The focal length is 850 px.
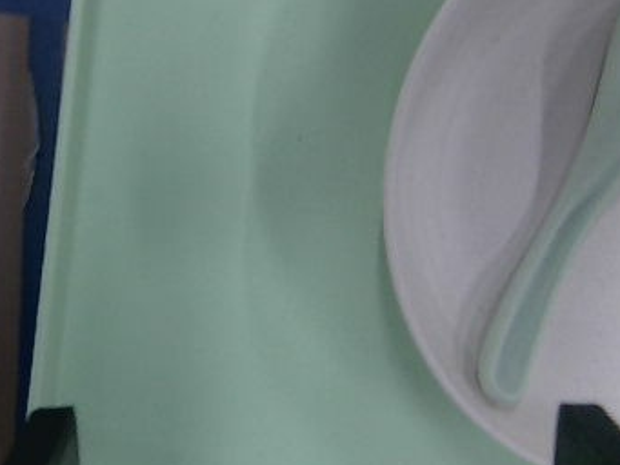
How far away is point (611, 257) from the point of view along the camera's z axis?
0.287m

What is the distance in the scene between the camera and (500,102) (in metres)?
0.264

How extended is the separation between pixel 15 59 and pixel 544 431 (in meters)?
0.208

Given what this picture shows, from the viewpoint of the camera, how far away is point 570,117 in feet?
0.881

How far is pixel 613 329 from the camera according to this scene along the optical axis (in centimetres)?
29.3

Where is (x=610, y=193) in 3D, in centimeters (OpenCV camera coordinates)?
(9.3, -1.2, 27.3)

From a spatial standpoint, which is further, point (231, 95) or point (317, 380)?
point (317, 380)

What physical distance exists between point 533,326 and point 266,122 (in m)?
0.111

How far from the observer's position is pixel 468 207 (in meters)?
0.269

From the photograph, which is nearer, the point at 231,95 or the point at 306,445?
the point at 231,95

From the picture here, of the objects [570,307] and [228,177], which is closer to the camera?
[228,177]

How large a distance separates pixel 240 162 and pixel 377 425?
0.322ft

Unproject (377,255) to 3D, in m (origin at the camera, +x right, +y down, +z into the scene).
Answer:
(0.021, 0.007, 0.271)

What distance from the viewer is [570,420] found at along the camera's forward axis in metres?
0.144

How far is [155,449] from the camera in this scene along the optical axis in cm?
26.7

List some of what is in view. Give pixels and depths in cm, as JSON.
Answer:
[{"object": "tray", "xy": [204, 157], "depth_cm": 25.3}, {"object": "plate", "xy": [457, 211], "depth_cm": 26.8}]

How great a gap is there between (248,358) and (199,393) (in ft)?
0.062

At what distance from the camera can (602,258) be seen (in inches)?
11.28
